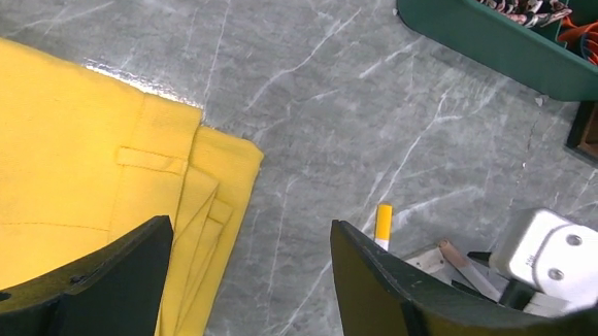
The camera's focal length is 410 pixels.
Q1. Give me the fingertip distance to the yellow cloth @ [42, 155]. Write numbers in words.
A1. Seventeen centimetres.

